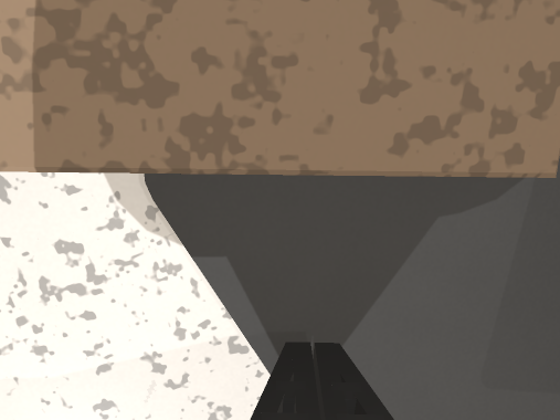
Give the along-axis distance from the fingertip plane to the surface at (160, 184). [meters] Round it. 0.01
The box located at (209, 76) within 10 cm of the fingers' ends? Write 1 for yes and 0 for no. 1
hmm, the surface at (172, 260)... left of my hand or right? left
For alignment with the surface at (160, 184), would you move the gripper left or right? left
